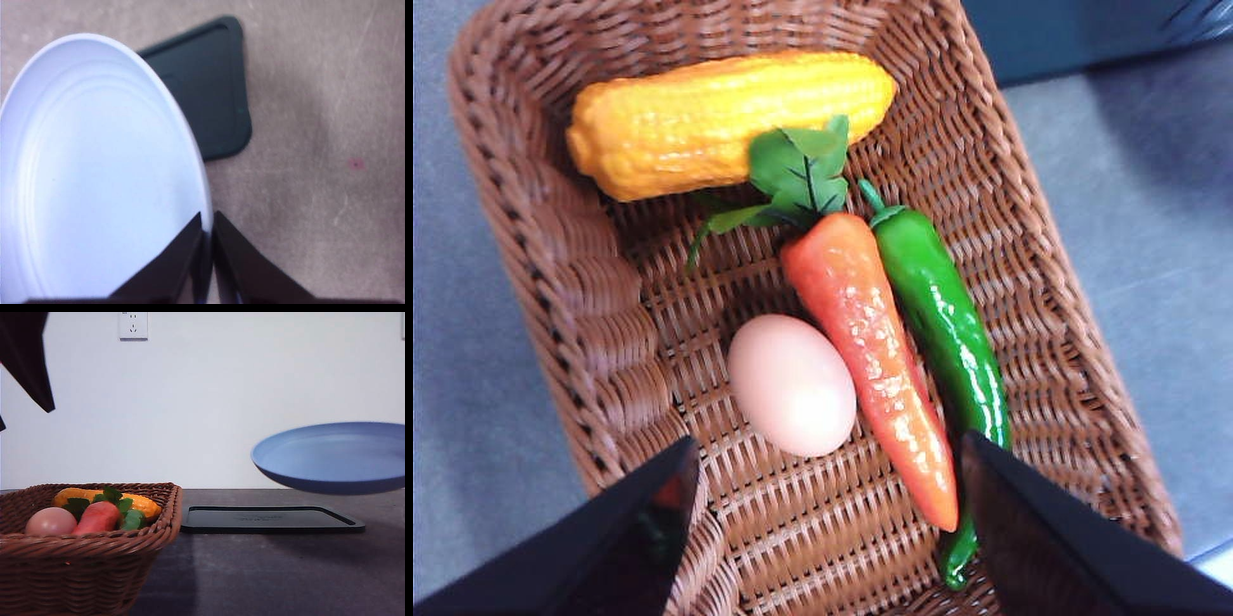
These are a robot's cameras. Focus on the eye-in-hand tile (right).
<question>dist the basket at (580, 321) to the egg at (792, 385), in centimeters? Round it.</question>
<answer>8 centimeters</answer>
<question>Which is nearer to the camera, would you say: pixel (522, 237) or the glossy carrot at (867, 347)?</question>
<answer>Pixel (522, 237)</answer>
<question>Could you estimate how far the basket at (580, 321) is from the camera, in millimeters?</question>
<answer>194 millimeters</answer>
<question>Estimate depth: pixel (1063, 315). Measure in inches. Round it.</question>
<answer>9 inches</answer>
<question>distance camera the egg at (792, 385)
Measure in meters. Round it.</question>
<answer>0.22 meters</answer>
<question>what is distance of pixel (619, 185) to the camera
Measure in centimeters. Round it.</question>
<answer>21 centimeters</answer>
